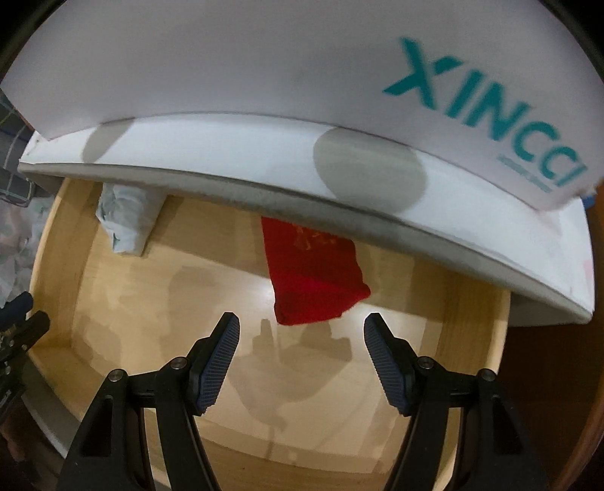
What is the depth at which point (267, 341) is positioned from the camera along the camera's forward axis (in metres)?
0.189

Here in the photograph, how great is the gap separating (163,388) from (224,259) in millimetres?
152

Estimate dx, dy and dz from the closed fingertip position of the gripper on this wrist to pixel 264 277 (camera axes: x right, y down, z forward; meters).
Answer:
(-0.038, -0.020, 0.071)

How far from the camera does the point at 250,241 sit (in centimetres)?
20.7

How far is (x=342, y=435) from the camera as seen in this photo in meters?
0.171

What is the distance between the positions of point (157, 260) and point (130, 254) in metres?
0.042

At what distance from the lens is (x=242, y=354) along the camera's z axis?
0.609 feet

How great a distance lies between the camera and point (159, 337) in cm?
18.3

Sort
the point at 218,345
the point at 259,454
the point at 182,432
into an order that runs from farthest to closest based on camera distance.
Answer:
the point at 259,454 → the point at 218,345 → the point at 182,432

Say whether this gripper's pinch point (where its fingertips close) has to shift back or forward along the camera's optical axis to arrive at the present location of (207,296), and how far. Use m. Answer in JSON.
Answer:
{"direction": "forward", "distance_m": 0.065}

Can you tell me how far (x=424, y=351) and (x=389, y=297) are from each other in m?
0.066

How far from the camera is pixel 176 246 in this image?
20.2 cm

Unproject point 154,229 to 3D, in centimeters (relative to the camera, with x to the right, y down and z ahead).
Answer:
(-15.8, -3.1, 20.5)

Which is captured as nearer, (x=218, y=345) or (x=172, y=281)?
(x=218, y=345)

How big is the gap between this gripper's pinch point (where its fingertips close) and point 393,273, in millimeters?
113

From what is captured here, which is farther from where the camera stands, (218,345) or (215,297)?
(215,297)

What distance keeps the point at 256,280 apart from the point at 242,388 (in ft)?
0.327

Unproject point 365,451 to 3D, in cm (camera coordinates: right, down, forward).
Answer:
(5.8, 19.1, 16.7)

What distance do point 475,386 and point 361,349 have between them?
0.442ft

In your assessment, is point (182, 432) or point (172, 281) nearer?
point (182, 432)

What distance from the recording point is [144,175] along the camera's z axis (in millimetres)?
66

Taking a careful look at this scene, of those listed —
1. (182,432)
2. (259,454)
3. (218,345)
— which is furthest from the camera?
(259,454)

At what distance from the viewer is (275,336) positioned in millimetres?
191

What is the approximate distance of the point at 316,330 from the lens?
19.3 centimetres

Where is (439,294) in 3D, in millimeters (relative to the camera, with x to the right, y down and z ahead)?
(131, 36, 202)

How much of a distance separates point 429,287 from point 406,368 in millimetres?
155

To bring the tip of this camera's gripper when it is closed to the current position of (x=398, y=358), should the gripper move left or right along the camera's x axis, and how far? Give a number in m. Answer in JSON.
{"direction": "right", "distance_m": 0.034}
